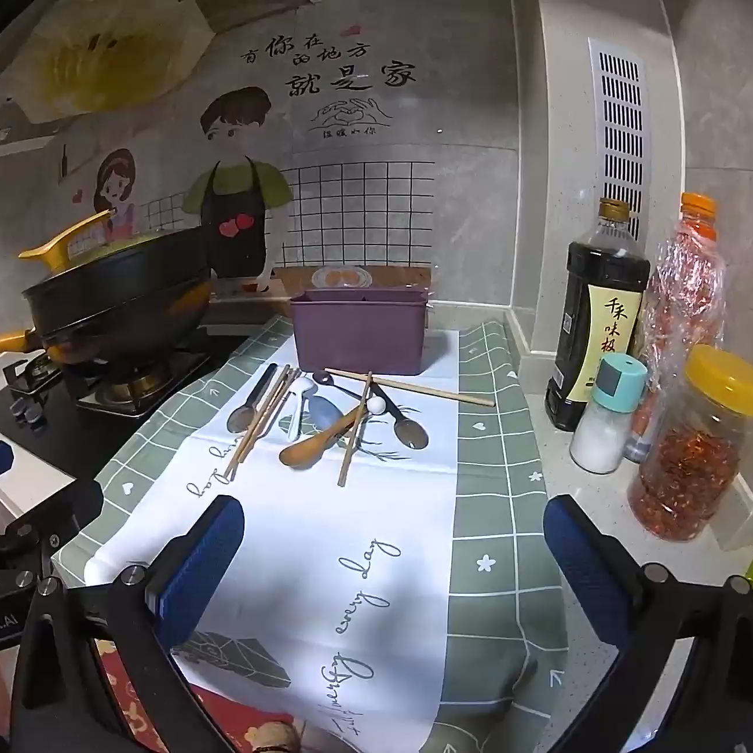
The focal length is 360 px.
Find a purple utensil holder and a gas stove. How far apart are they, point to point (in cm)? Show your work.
Purple utensil holder: pixel (361, 331), depth ~ 47.1 cm
Gas stove: pixel (88, 411), depth ~ 40.6 cm
Gap in the image plane ~ 45.2 cm
Depth gap = 47.1 - 40.6 = 6.5 cm
Distance = sqrt(gap in the image plane**2 + depth gap**2) = sqrt(45.2**2 + 6.5**2) = 45.7 cm
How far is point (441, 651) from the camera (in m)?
0.174
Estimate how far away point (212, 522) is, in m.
0.084
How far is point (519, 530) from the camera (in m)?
0.252
